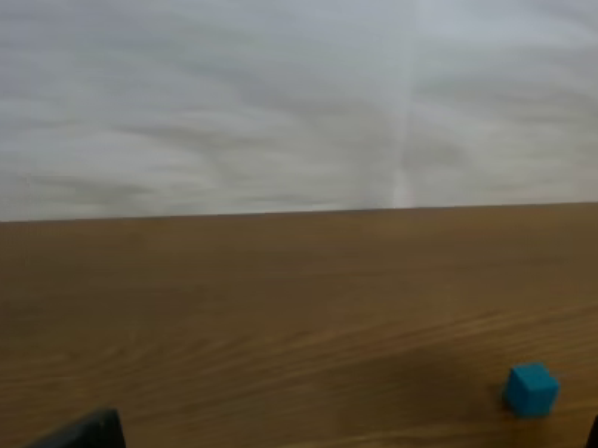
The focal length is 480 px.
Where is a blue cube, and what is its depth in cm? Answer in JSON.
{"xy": [532, 389], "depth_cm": 33.7}
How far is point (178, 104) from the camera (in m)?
0.545
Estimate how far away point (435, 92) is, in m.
0.612
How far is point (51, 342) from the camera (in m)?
0.379
